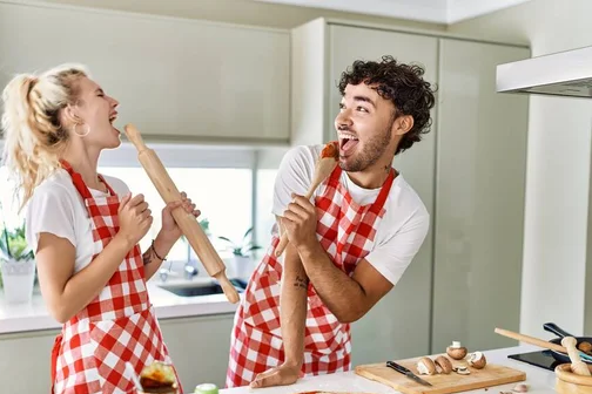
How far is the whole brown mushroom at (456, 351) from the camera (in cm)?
178.9
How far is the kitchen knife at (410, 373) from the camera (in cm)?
166.4
